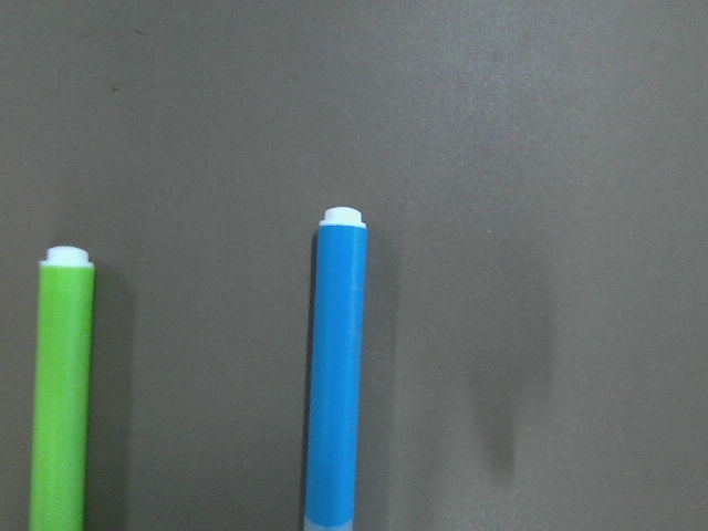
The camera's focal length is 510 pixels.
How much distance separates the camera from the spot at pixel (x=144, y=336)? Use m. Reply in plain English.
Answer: Approximately 0.169 m.
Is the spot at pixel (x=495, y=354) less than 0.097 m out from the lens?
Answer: No
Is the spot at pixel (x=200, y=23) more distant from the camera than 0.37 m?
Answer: No
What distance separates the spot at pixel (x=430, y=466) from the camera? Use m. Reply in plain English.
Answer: That's 0.170 m.
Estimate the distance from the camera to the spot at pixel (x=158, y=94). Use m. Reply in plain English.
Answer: It's about 0.172 m away.
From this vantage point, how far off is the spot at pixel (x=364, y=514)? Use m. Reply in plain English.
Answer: It's roughly 0.169 m from the lens.
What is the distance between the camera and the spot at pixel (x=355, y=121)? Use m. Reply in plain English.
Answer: Close to 0.173 m.
